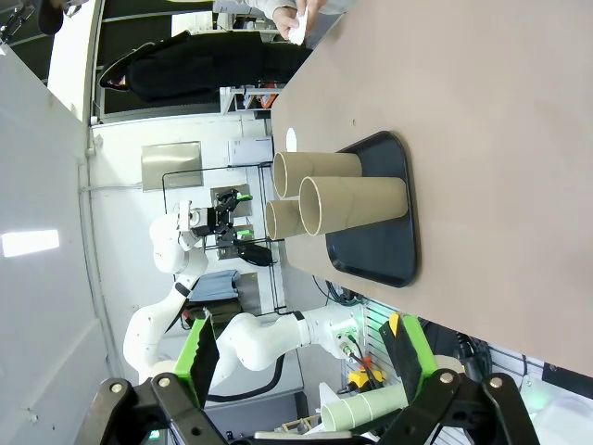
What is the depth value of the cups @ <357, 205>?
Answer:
46.6 centimeters
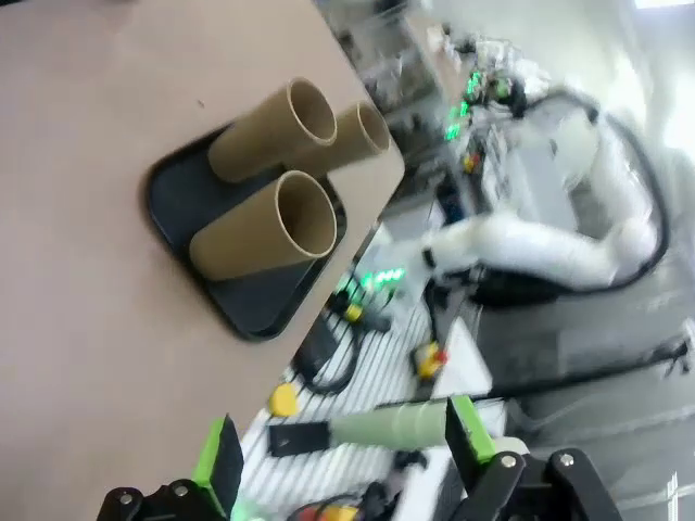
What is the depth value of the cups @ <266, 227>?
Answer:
34.5 centimeters
